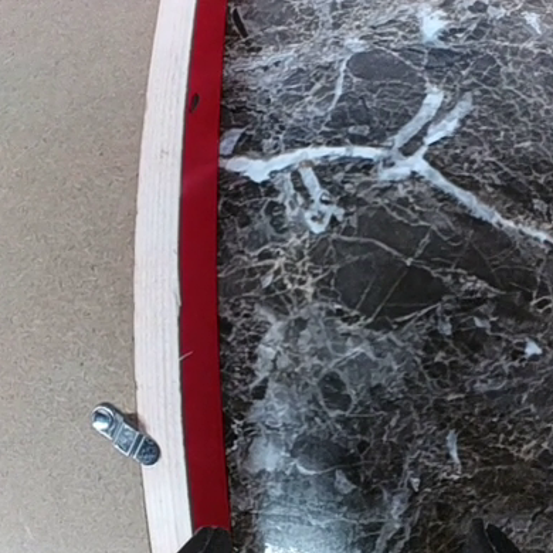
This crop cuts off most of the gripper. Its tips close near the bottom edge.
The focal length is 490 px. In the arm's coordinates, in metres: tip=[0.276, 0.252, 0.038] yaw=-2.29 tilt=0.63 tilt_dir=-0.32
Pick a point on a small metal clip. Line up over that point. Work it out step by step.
Small metal clip: pixel (108, 420)
Spot straight below the gripper: (377, 514)
Gap right in the picture ~ -0.082 m
Gap up in the picture ~ 0.022 m
Picture right, in the arm's axes = (cos(yaw), sin(yaw)) = (cos(-2.29), sin(-2.29)) = (-0.659, -0.752)
Picture up, in the arm's axes = (-sin(yaw), cos(yaw)) = (0.752, -0.659)
Move = gap right * picture right + gap up * picture up = -0.082 * (-0.659, -0.752) + 0.022 * (0.752, -0.659) = (0.071, 0.047) m
Target = tip + move = (0.276, 0.252) + (0.071, 0.047) = (0.347, 0.299) m
Length of the move = sqrt(0.071**2 + 0.047**2) = 0.085 m
Lined up already (within 0.02 m)? 0.085 >= 0.02, so no
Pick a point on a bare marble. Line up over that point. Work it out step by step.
Bare marble: pixel (518, 183)
Spot straight below the gripper: (377, 514)
Gap right in the picture ~ 0.039 m
Gap up in the picture ~ 0.086 m
Picture right, in the arm's axes = (cos(yaw), sin(yaw)) = (cos(-2.29), sin(-2.29)) = (-0.659, -0.752)
Picture up, in the arm's axes = (-sin(yaw), cos(yaw)) = (0.752, -0.659)
Move = gap right * picture right + gap up * picture up = 0.039 * (-0.659, -0.752) + 0.086 * (0.752, -0.659) = (0.039, -0.086) m
Target = tip + move = (0.276, 0.252) + (0.039, -0.086) = (0.315, 0.166) m
Length of the move = sqrt(0.039**2 + (-0.086)**2) = 0.094 m
Lined up already (within 0.02 m)? 0.094 >= 0.02, so no
